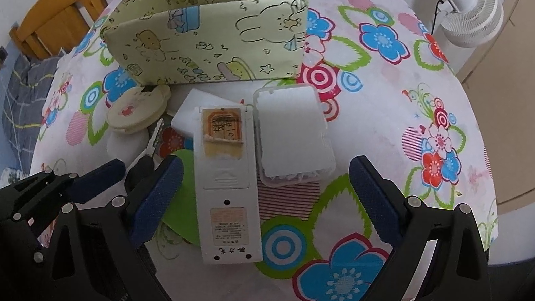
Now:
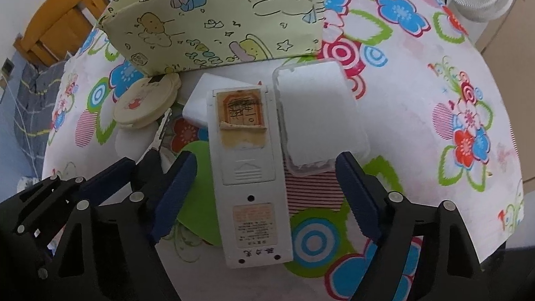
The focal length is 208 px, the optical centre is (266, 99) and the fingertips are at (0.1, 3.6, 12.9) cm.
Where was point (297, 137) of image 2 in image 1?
[271, 152]
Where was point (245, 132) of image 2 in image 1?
[225, 145]
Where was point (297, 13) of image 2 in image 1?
[279, 42]
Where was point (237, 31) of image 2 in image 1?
[225, 54]
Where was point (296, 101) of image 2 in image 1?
[272, 121]
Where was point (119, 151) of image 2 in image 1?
[111, 153]
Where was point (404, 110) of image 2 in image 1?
[374, 133]
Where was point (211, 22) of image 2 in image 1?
[202, 44]
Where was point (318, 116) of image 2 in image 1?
[291, 135]
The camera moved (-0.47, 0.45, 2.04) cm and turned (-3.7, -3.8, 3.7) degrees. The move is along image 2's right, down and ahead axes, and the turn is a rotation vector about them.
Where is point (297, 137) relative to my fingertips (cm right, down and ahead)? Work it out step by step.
In image 1: (271, 152)
Lens distortion: small
With the camera's turn undone = (271, 152) rotated by (3.7, 3.8, -3.7) degrees = (288, 137)
Shift in x = 288 - 297 = -9 px, too small to triangulate
Depth: about 13.7 cm
Right of the camera = (x - centre x) * depth / focal length = (297 - 266) * 13.7 / 208 = 2.0 cm
Down from the camera = (y - centre y) * depth / focal length = (137 - 99) * 13.7 / 208 = 2.5 cm
Offset = (right, down, depth) - fingertips = (2.0, 2.5, 13.7) - (0.1, 3.6, 12.9) = (1.9, -1.1, 0.8) cm
Between the fingers? maybe
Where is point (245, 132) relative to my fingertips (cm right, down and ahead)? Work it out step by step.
In image 1: (225, 145)
Lens distortion: small
With the camera's turn undone = (225, 145) rotated by (3.7, 3.8, -3.7) degrees = (242, 133)
Shift in x = 242 - 245 = -3 px, too small to triangulate
Depth: about 12.4 cm
Right of the camera = (x - centre x) * depth / focal length = (245 - 266) * 12.4 / 208 = -1.3 cm
Down from the camera = (y - centre y) * depth / focal length = (132 - 99) * 12.4 / 208 = 2.0 cm
Offset = (right, down, depth) - fingertips = (-1.3, 2.0, 12.4) - (0.1, 3.6, 12.9) = (-1.4, -1.6, -0.5) cm
Between the fingers? maybe
